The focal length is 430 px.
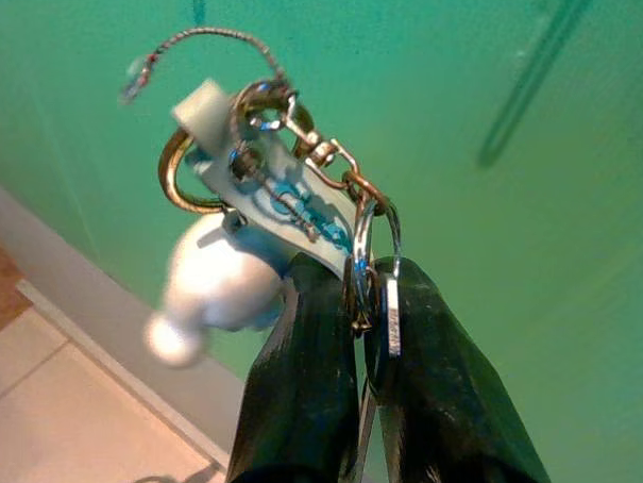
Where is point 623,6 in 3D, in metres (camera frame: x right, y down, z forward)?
(0.048, -0.037, 0.067)

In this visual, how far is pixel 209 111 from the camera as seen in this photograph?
0.073m

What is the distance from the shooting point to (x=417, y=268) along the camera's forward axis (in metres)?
0.085

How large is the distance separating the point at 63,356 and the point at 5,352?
0.112m

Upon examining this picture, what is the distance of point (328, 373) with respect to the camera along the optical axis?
62mm

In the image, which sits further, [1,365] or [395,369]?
[1,365]

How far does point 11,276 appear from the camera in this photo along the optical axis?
0.835m

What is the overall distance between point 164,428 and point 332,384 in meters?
0.823

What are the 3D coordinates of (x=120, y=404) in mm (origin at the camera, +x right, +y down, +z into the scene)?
(-372, 302, 792)

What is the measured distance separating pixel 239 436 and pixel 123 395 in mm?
856

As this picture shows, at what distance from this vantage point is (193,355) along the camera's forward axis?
0.092 meters

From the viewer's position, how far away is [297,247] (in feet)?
0.281

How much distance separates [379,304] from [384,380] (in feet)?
0.043

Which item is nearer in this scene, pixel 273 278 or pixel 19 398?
pixel 273 278

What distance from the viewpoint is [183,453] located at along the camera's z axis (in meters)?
0.744

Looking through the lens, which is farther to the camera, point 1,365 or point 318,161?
point 1,365

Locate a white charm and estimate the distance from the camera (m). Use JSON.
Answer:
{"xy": [209, 278], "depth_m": 0.091}

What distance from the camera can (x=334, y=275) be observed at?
0.085 metres
